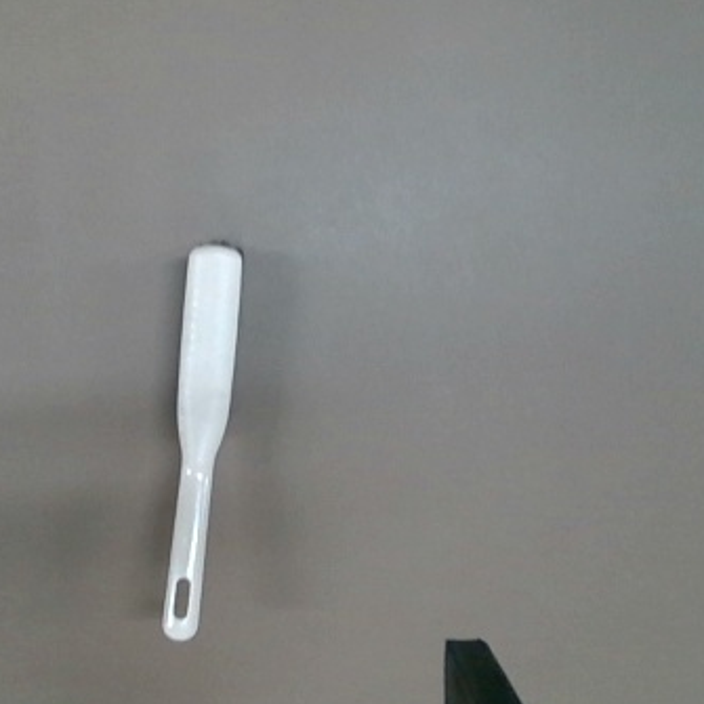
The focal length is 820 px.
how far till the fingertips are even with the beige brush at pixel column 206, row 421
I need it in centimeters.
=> 41.8 centimeters
